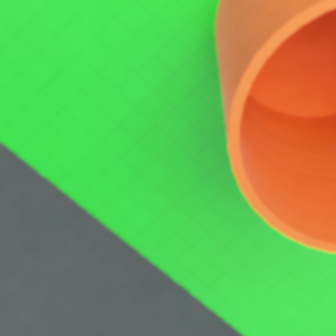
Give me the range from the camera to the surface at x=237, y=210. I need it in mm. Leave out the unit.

305

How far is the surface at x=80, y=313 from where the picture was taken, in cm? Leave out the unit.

120.3

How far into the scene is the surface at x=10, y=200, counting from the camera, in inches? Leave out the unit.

43.1

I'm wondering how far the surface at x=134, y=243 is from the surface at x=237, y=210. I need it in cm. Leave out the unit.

5.1

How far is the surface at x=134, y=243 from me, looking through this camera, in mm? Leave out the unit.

315

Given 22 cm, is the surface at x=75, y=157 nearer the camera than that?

no

